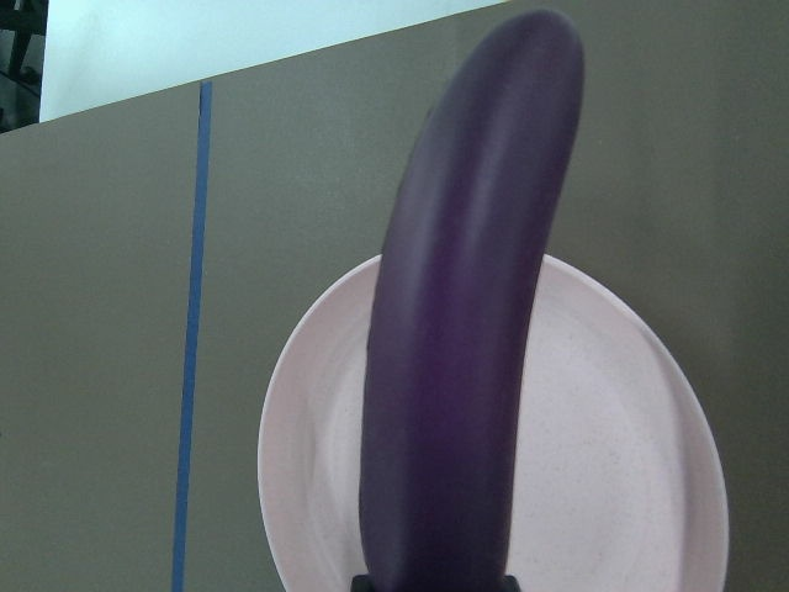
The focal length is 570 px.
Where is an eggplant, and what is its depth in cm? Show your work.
Position in the image: (475, 206)
Edge pixels: (376, 287), (530, 312)
Size in pixels = sqrt((530 - 376)^2 + (312 - 287)^2) = 156 px
True size ≈ 3.4 cm
Distance from the camera = focal length * true size / size in pixels = 570 * 3.4 / 156 = 12.4 cm
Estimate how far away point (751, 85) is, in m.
0.215
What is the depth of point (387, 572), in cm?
12.2
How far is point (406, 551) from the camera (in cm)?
11.9
